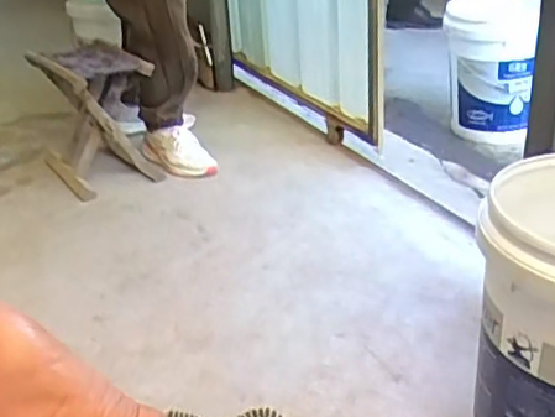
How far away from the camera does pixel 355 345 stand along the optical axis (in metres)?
1.19

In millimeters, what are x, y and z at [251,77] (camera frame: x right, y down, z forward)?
(-85, -425, 2378)

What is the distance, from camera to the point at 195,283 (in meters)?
1.34

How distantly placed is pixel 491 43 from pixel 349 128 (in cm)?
53.3

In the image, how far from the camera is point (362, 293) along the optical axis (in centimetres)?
135.1

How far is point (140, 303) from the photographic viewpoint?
1.29 meters

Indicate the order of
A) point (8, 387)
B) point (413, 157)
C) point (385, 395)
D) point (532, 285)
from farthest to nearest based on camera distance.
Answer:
point (413, 157) → point (385, 395) → point (532, 285) → point (8, 387)

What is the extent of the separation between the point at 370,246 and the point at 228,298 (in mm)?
336

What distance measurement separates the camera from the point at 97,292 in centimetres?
131.0

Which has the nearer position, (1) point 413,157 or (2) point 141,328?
(2) point 141,328

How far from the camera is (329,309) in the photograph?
1.29 meters

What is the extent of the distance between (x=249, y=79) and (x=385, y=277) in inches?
46.69

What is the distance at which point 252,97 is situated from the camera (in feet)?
7.99

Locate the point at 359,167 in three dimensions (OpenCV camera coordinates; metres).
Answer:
(0.205, -0.103, 1.846)

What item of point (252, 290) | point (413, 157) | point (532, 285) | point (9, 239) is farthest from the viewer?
point (413, 157)

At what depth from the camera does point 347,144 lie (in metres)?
1.90

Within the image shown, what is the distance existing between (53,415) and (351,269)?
47.28 inches

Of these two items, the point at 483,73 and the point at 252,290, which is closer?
the point at 252,290

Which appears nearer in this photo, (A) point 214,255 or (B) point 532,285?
(B) point 532,285

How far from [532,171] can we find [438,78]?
1702 millimetres

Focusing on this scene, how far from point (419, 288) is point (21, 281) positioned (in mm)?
779

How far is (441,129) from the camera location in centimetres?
230.6

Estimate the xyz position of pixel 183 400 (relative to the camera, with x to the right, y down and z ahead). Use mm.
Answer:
(-146, 297, 1129)
